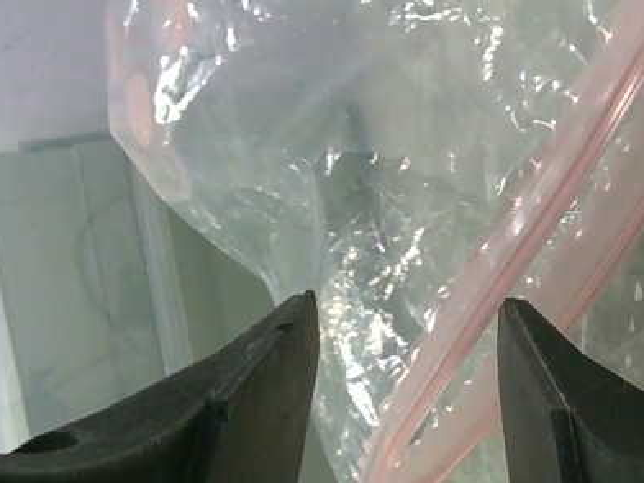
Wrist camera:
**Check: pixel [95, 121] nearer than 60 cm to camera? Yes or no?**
Yes

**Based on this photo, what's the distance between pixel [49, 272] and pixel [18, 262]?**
About 1.5 cm

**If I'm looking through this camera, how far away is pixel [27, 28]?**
About 54.8 cm

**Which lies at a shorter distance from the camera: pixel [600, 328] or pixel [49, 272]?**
Pixel [600, 328]

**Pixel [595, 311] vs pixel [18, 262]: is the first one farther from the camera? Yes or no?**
No

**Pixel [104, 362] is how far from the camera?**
About 38.5 cm

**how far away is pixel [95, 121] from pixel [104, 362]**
About 12.2 cm

